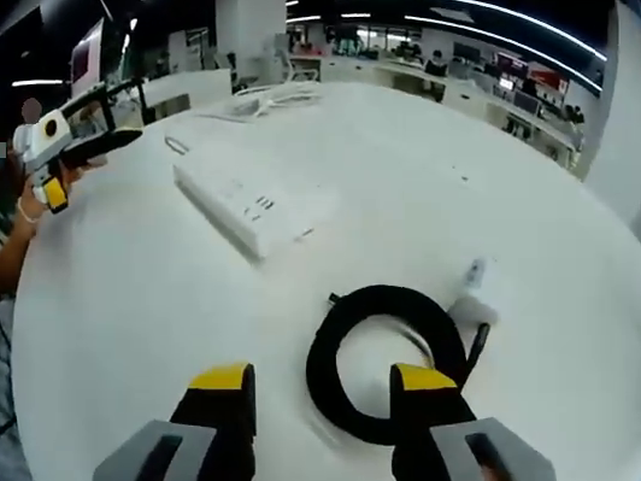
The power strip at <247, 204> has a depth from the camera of 20.4 cm.
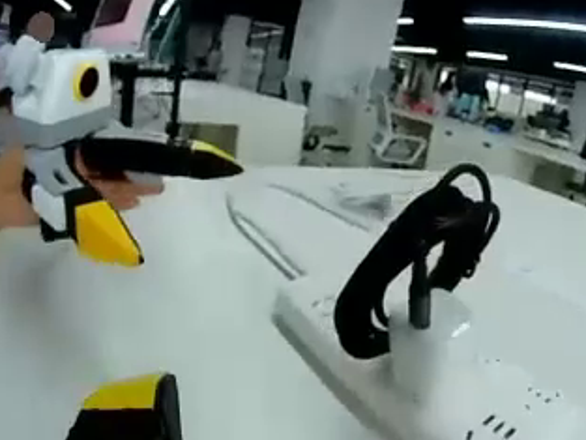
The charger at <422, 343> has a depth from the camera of 16.2 cm.
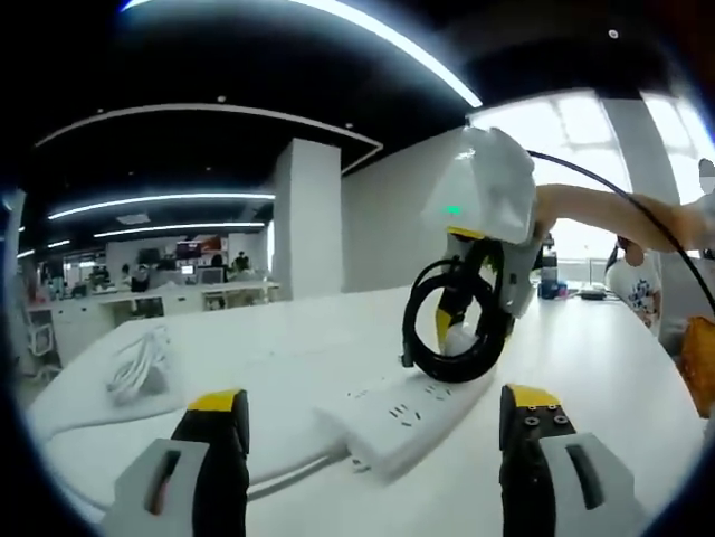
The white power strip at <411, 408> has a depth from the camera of 16.8 cm.
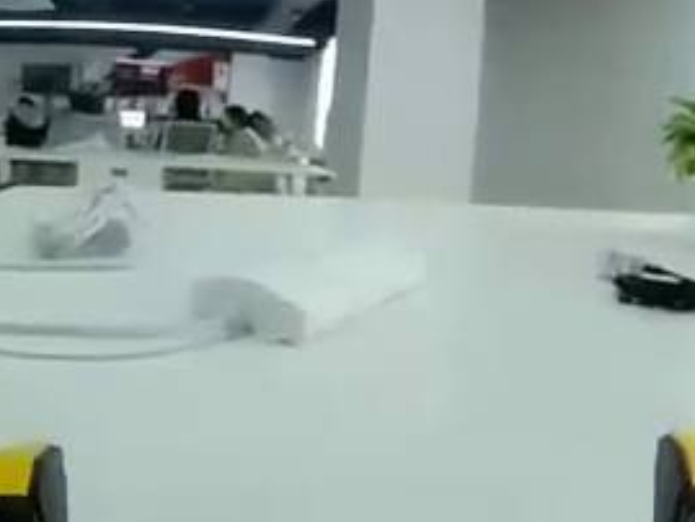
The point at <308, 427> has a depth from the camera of 22.0 cm.
